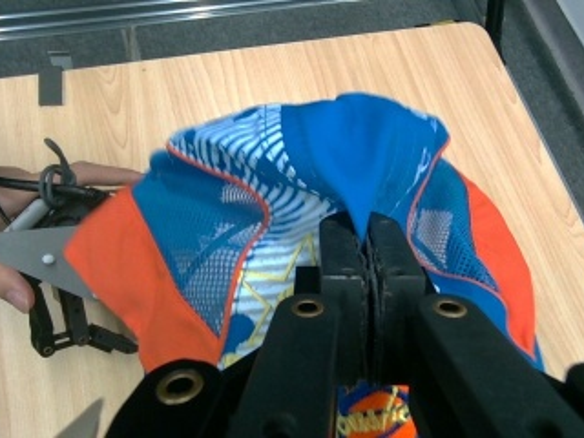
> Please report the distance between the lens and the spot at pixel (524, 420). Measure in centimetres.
4 centimeters
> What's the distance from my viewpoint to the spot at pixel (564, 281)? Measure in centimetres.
41 centimeters
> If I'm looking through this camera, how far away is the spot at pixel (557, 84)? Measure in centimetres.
128 centimeters
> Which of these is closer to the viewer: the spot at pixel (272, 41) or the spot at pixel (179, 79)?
the spot at pixel (179, 79)
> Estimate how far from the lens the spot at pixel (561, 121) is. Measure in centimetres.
123 centimeters
